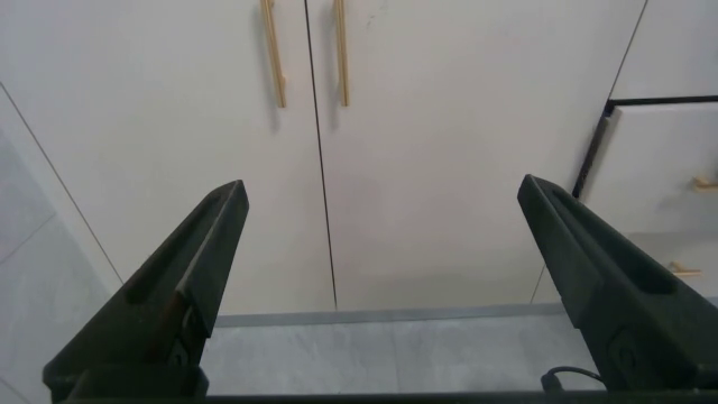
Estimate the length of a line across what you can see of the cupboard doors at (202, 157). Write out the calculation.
Actual size ≈ 40.0 cm
Edge pixels: (49, 157), (319, 157)
Apparent size = 319 − 49 = 270 px
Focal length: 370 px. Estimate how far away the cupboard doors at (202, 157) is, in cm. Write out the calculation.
Depth = focal length × actual size / apparent size = 370 × 40.0 / 270 = 54.8 cm
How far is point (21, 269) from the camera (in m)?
0.541
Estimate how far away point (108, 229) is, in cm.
62.5
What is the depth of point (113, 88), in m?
0.484
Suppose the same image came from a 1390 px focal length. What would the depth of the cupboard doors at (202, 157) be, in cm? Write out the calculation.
Depth = focal length × actual size / apparent size = 1390 × 40.0 / 270 = 205.9 cm
